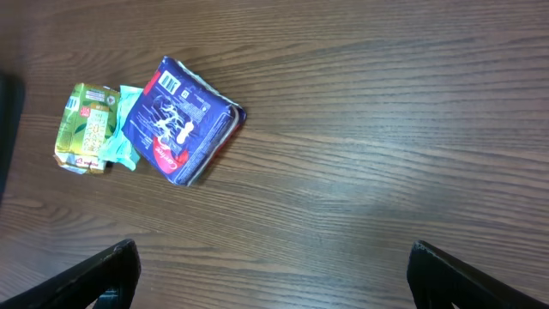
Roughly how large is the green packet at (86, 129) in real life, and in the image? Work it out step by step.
True span ~ 13.7 cm
Edge pixels: (75, 172), (98, 86)
Apparent span = sqrt((98 - 75)**2 + (172 - 86)**2) = 89 px
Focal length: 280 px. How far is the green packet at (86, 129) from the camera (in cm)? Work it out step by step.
Distance from the camera = focal length * true span / apparent span = 280 * 13.7 / 89 = 43.1 cm
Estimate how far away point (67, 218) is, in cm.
48.4
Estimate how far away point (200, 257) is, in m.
0.385
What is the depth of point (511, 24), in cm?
28.5
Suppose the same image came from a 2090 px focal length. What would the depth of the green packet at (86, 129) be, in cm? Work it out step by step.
Distance from the camera = focal length * true span / apparent span = 2090 * 13.7 / 89 = 321.7 cm
